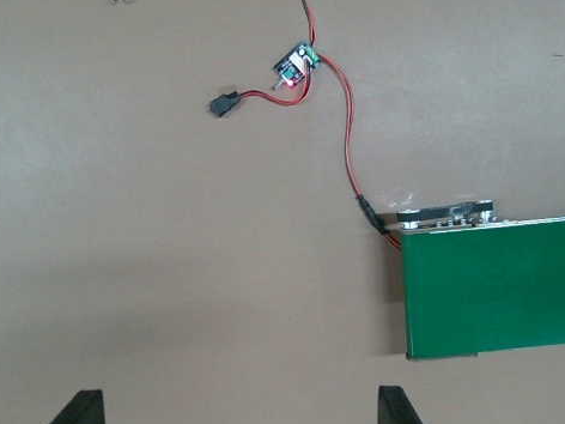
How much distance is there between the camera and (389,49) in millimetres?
579

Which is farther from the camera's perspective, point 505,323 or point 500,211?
point 500,211

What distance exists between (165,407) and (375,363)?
0.290 m

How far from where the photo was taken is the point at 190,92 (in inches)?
22.81

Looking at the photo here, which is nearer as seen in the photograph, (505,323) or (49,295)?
(505,323)

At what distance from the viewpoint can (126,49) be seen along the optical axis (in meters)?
0.572

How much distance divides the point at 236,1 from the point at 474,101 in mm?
320

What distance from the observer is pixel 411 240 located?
0.535 metres

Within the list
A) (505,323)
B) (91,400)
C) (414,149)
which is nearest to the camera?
(91,400)

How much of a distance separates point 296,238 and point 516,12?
1.279 feet

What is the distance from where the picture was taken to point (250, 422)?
2.045 ft

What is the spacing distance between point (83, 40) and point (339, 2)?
319mm

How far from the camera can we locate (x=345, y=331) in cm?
61.4

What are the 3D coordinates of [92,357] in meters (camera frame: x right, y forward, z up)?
(-0.254, 0.609, -0.195)

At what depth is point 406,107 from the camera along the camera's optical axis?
58.6 centimetres

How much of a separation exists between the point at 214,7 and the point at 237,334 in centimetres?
41.5

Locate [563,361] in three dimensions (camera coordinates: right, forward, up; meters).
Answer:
(0.379, 0.624, -0.201)

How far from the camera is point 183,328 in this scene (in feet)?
1.995

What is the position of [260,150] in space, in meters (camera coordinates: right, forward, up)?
(-0.028, 0.588, 0.077)

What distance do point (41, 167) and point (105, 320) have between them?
215 millimetres

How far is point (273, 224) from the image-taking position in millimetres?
598

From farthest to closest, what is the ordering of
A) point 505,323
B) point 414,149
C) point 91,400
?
point 414,149 → point 505,323 → point 91,400
